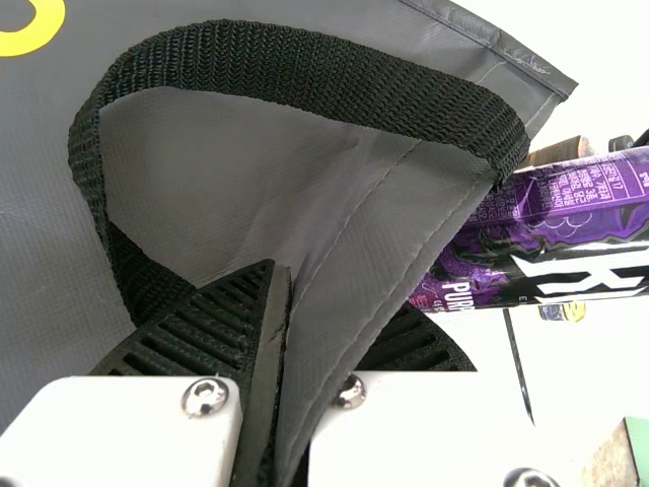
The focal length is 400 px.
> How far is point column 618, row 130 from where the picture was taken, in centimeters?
Somewhere near 67.3 cm.
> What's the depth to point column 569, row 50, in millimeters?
Close to 726 mm.
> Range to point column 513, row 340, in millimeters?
Somewhere near 560 mm.
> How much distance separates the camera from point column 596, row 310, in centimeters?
Roughly 71.4 cm from the viewpoint.
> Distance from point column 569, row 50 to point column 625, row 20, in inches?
About 3.4 in apart.
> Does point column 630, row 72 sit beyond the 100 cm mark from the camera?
No
